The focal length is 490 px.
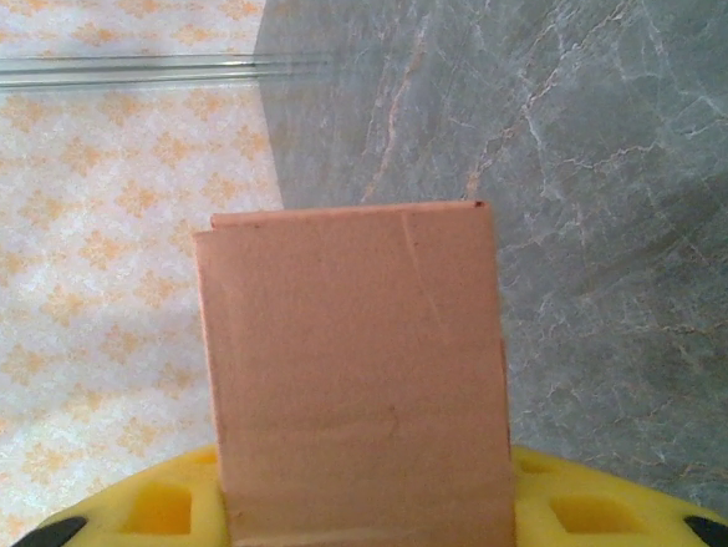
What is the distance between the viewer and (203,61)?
2.552 feet

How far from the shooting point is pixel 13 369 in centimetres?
69.1

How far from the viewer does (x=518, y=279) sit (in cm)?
26.3

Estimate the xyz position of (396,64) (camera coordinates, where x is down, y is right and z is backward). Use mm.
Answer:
(-150, 23, -348)

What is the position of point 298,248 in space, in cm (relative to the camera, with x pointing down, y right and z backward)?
(-0.3, -0.9, -6.5)

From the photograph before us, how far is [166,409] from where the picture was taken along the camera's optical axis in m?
0.753

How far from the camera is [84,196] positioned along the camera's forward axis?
0.735 metres

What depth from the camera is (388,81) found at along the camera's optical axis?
1.194 feet

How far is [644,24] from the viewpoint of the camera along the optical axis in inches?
6.64

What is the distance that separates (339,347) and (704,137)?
157mm

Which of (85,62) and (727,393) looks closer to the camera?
(727,393)

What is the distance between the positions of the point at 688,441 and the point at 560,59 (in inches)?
6.50

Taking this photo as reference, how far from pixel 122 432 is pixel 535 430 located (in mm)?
664

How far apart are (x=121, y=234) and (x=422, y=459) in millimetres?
784

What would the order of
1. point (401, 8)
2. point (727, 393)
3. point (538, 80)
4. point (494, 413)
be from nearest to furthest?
1. point (494, 413)
2. point (727, 393)
3. point (538, 80)
4. point (401, 8)

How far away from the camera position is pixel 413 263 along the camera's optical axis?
65 mm

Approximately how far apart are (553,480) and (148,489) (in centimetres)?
5.9

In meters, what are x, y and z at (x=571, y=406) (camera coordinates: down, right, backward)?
(0.067, 0.105, -0.240)

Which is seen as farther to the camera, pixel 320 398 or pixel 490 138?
pixel 490 138

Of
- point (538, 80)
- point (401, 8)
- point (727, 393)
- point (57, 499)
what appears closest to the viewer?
point (727, 393)

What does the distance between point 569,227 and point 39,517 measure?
0.806m

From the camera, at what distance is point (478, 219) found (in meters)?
0.064

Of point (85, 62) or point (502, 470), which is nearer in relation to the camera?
point (502, 470)
